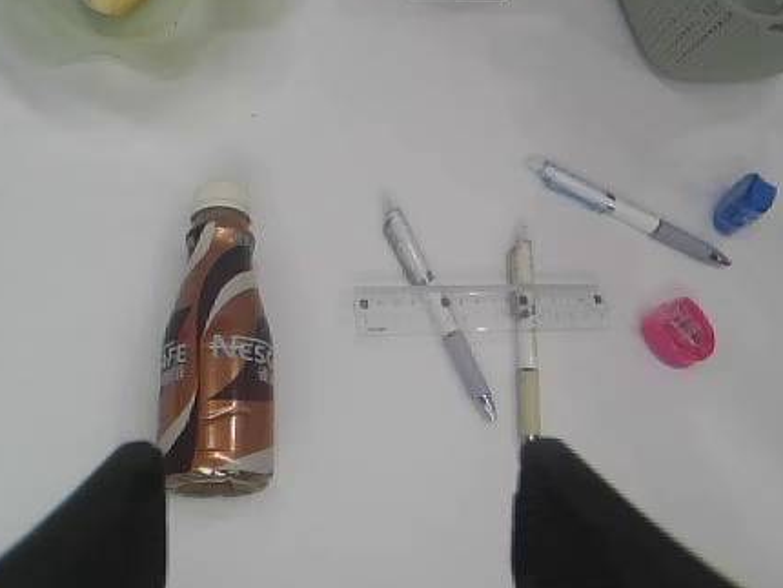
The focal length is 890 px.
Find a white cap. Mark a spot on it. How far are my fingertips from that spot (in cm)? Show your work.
Where the fingertips would meet: at (341, 505), depth: about 12.0 cm
White cap: at (221, 193), depth: about 48.3 cm
Ahead = object depth - fingertip depth = 48.3 - 12.0 = 36.3 cm
Right of the fingertips: about -5.8 cm
Down from the fingertips: about -7.2 cm
Total distance = sqrt(ahead^2 + right^2 + down^2) = sqrt(36.3^2 + (-5.8)^2 + (-7.2)^2) = 37.5 cm
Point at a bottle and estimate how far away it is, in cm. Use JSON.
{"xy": [217, 406], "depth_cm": 42.2}
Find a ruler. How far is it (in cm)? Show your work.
Position in the image: (565, 306)
Edge pixels: (480, 286), (481, 331)
Span in pixels = sqrt((481 - 480)^2 + (331 - 286)^2) = 45 px
Actual span: about 2.8 cm
Depth = focal length * actual span / span in pixels = 890 * 2.8 / 45 = 55.4 cm
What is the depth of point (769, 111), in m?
0.651
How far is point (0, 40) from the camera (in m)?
0.529
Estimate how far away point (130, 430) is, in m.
0.463
